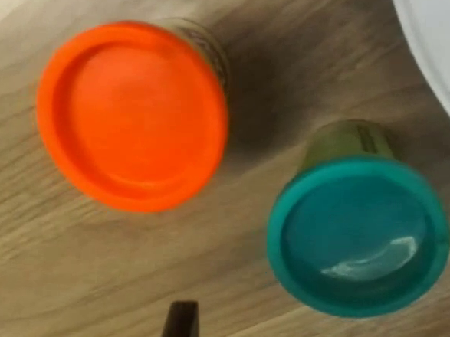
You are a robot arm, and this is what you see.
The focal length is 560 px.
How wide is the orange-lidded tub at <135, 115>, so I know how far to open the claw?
0.051m
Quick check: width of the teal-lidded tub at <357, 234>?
0.050m
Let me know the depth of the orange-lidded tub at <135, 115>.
0.151m
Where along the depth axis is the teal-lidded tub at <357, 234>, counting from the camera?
0.160m
